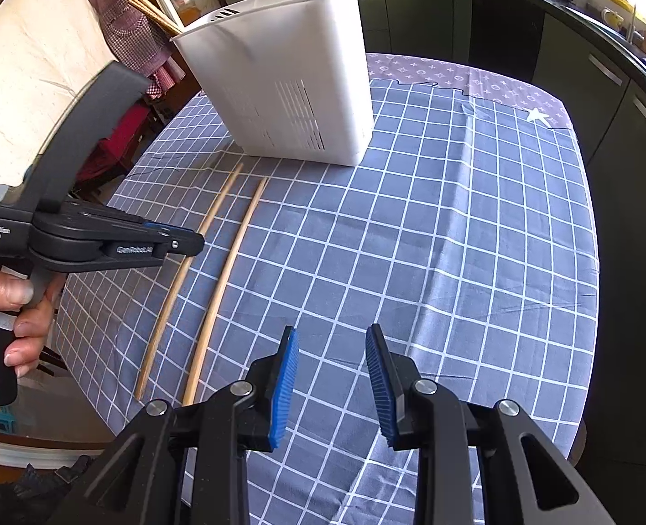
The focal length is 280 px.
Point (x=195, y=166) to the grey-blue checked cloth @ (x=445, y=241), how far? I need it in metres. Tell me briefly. Just about 0.287 meters.
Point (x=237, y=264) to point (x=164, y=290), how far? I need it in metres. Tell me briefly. Just about 0.083 meters.
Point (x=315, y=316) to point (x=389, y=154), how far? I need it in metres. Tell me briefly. Just about 0.160 meters.
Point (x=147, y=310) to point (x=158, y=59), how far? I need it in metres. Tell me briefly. Just about 1.258 meters.
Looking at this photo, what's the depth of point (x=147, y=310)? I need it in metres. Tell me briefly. Roughly 0.231 meters from the viewpoint.
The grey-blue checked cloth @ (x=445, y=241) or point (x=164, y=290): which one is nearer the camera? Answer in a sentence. The grey-blue checked cloth @ (x=445, y=241) is in front.
